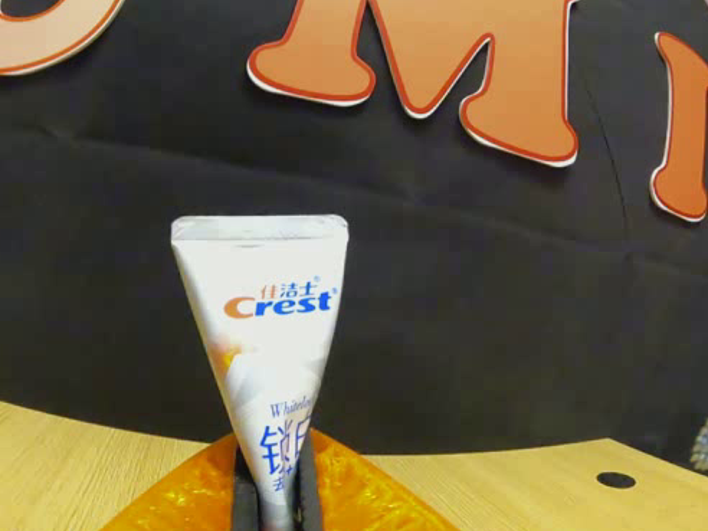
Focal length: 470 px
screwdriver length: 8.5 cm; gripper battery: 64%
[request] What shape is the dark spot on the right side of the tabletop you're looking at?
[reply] It looks like a round, oval spot.
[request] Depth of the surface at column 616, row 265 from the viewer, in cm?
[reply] 55.6 cm.
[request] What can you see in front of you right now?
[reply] A white Crest tube is held upright between orange gripper fingers, with a light wooden surface and a black backdrop carrying big orange letters behind it.
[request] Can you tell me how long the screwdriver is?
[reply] 8.5 cm.
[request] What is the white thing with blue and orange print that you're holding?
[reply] A tube of Crest toothpaste.
